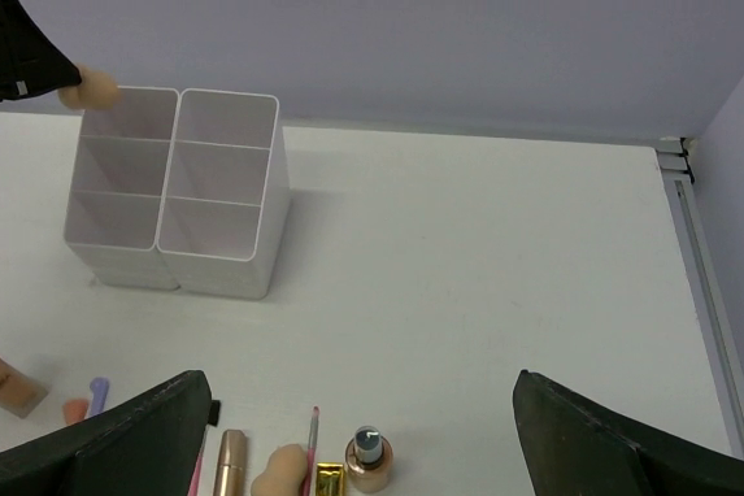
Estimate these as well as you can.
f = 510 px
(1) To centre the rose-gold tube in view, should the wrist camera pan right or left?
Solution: left
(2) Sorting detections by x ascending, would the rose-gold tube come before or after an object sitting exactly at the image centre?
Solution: before
